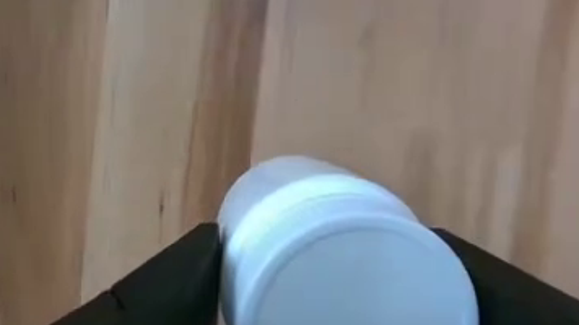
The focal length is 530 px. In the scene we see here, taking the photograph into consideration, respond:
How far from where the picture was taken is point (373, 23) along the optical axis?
0.531 feet

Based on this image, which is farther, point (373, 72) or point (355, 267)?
point (373, 72)

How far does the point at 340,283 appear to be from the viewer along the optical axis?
75 millimetres

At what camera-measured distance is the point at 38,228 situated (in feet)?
0.491

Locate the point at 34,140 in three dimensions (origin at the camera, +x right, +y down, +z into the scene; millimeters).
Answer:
(-72, -6, 147)

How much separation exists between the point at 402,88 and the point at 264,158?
49mm

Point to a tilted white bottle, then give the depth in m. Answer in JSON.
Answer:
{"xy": [345, 296], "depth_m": 0.076}

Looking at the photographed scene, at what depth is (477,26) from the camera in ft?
0.551

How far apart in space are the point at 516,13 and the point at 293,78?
2.99 inches

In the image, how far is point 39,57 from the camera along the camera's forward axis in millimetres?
146

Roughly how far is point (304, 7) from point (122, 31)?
0.175 ft

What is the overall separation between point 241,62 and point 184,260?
8.2cm

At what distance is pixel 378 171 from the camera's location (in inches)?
6.55

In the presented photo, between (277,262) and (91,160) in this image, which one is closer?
(277,262)

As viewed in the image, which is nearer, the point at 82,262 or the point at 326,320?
the point at 326,320

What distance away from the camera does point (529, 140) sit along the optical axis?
17.5cm

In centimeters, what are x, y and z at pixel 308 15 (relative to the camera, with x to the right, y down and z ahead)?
(0.5, -4.4, 15.8)

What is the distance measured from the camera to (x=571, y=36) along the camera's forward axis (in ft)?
0.571
